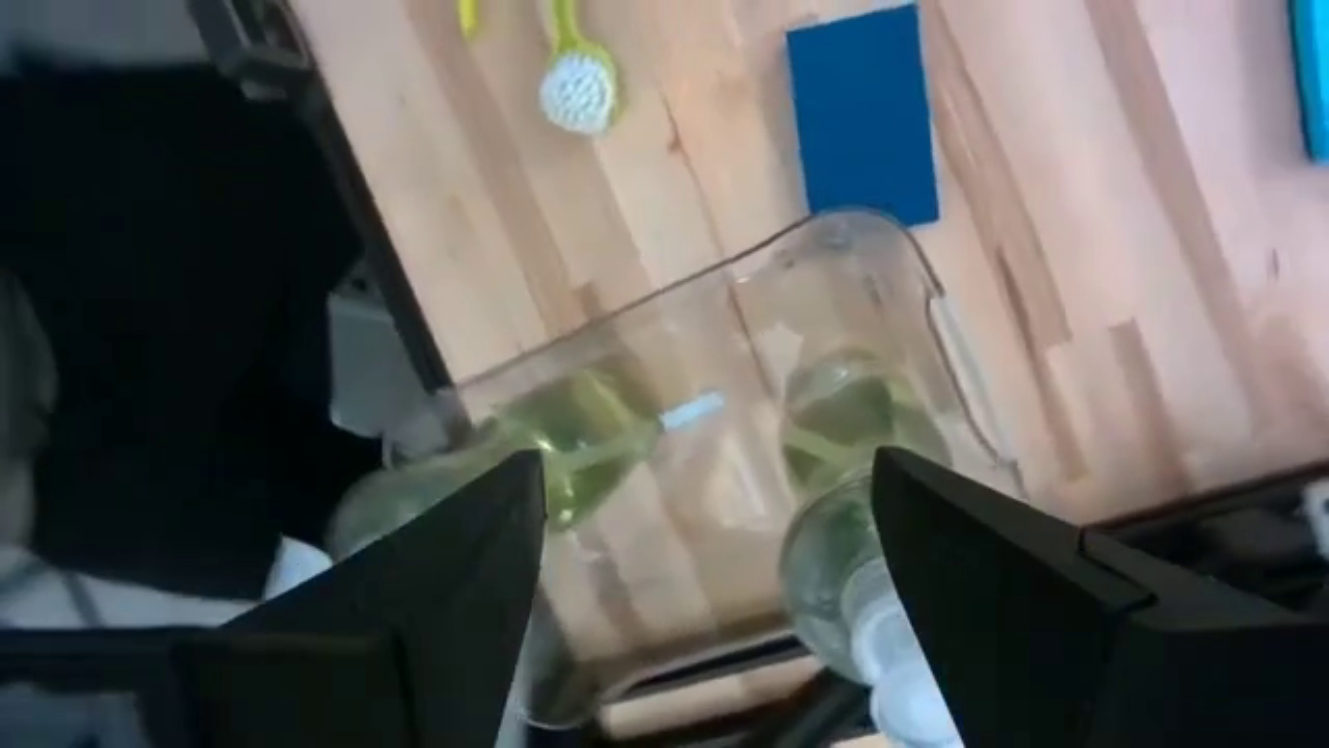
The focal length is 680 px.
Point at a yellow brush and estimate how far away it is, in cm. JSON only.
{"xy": [578, 86], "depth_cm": 33.9}
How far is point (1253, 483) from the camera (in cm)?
33.2
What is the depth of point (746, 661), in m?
0.392
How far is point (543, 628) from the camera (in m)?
0.422
